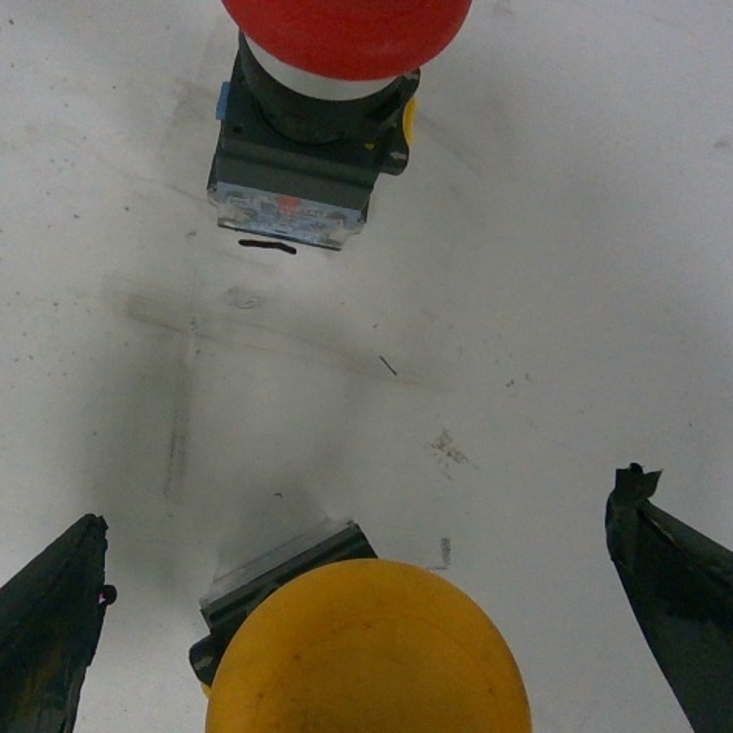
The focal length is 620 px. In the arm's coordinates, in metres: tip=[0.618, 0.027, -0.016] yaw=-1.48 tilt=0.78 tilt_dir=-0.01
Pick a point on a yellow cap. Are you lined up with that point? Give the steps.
Yellow cap: at (368, 658)
Where the gripper would land if lowered straight down: (294, 521)
Offset right in the picture ~ -0.001 m
Offset up in the picture ~ -0.017 m
Picture right, in the arm's axes = (cos(yaw), sin(yaw)) = (cos(-1.48), sin(-1.48)) = (0.091, -0.996)
Picture up, in the arm's axes = (-sin(yaw), cos(yaw)) = (0.996, 0.091)
Move = offset right * picture right + offset up * picture up = -0.001 * (0.091, -0.996) + (-0.017) * (0.996, 0.091) = (-0.017, -0.001) m
Goal = tip + move = (0.618, 0.027) + (-0.017, -0.001) = (0.601, 0.026) m
Distance to move = sqrt((-0.017)**2 + (-0.001)**2) = 0.017 m
Lined up (within 0.02 m)? 0.017 < 0.02, so yes
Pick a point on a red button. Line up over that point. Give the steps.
Red button: at (321, 107)
Where the gripper would land if lowered straight down: (294, 521)
Offset right in the picture ~ -0.005 m (measured in the arm's xy plane; from this camera angle, the point appears right of the landing spot)
Offset up in the picture ~ 0.066 m
Picture right, in the arm's axes = (cos(yaw), sin(yaw)) = (cos(-1.48), sin(-1.48)) = (0.091, -0.996)
Picture up, in the arm's axes = (-sin(yaw), cos(yaw)) = (0.996, 0.091)
Move = offset right * picture right + offset up * picture up = -0.005 * (0.091, -0.996) + 0.066 * (0.996, 0.091) = (0.065, 0.011) m
Goal = tip + move = (0.618, 0.027) + (0.065, 0.011) = (0.683, 0.038) m
Distance to move = sqrt(0.065**2 + 0.011**2) = 0.066 m
Already lined up (within 0.02 m)? 0.066 >= 0.02, so no
